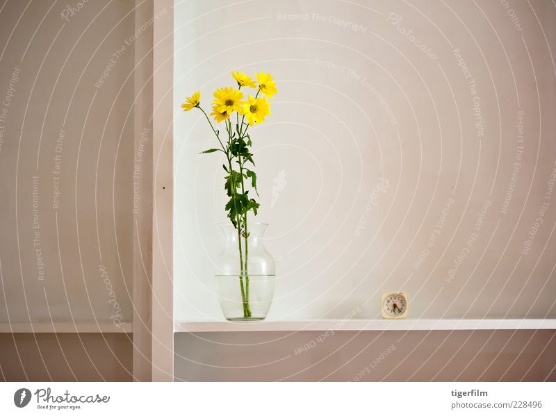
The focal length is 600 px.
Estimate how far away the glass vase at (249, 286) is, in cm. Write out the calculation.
Edge pixels: (249, 223), (251, 320)
Real span ≈ 20.0 cm
Span in pixels = √((251 - 249)² + (320 - 223)²) = 97 px
Depth = focal length · real span / span in pixels = 600 · 20.0 / 97 = 123.7 cm
